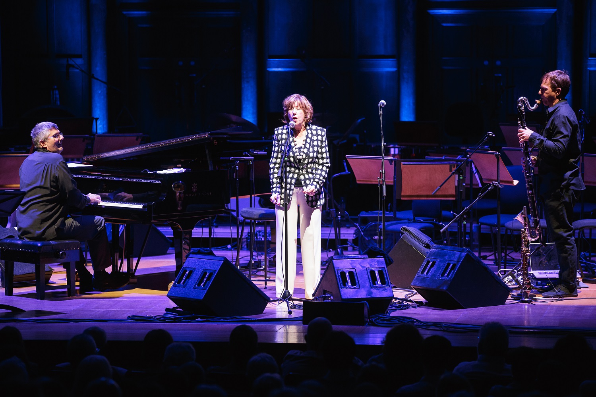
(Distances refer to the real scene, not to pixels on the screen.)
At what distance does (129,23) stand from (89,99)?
1385 mm

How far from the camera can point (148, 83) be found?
2345 centimetres

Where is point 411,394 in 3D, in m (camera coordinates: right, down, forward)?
(0.48, 0.83, 6.12)

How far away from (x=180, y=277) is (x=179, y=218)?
5.75 feet

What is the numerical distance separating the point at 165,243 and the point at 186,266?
6.24 metres

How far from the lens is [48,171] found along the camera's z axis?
11.8 meters

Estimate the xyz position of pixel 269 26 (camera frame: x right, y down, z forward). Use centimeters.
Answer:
(-46, -274, 2305)

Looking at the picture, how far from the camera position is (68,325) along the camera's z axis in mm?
9883

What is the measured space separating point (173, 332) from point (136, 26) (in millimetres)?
14460

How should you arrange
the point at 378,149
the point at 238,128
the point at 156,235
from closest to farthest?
the point at 238,128 < the point at 156,235 < the point at 378,149

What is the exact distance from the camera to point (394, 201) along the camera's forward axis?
1496 cm

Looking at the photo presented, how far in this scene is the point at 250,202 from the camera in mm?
15023

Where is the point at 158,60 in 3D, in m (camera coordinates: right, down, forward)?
(-2.24, -2.22, 23.28)

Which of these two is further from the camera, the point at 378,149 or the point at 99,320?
the point at 378,149

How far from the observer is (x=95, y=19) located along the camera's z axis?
75.5 feet

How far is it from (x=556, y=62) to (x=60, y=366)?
16.1m

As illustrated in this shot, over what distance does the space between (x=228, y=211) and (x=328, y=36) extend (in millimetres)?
10264

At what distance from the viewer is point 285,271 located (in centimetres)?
1138

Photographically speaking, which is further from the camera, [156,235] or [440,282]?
[156,235]

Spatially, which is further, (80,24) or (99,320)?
(80,24)

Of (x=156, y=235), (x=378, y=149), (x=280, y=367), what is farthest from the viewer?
(x=378, y=149)

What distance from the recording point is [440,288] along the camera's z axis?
10.8 meters

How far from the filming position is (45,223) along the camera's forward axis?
11.9 metres
